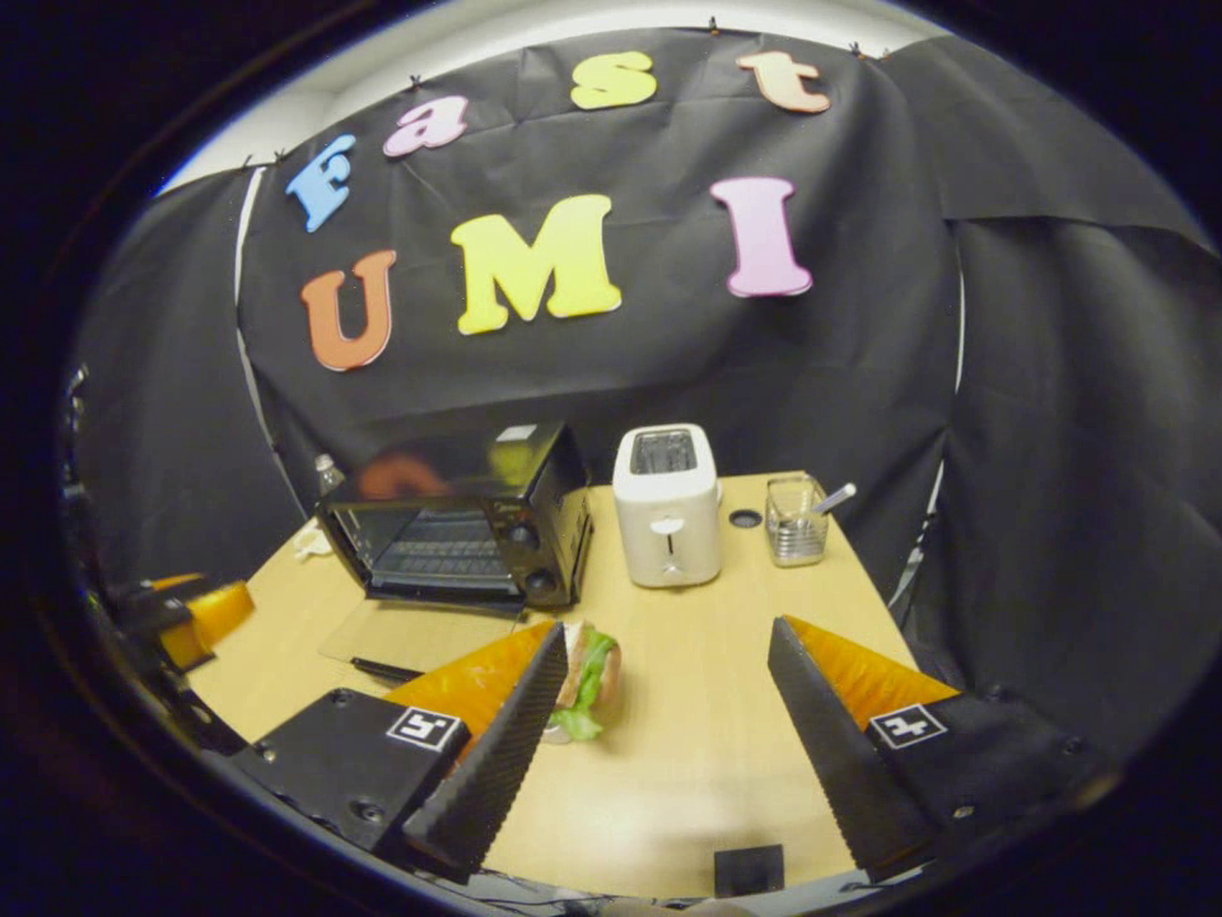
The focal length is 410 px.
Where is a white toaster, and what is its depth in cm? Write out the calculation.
Location: (668, 492)
Edges: (617, 511), (718, 501)
Apparent size = sqrt((718 - 617)^2 + (511 - 501)^2) = 101 px
Actual size: about 11.7 cm
Depth = focal length * actual size / apparent size = 410 * 11.7 / 101 = 47.5 cm
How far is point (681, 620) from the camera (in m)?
0.451
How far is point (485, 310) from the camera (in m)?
0.746
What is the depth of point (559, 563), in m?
0.441
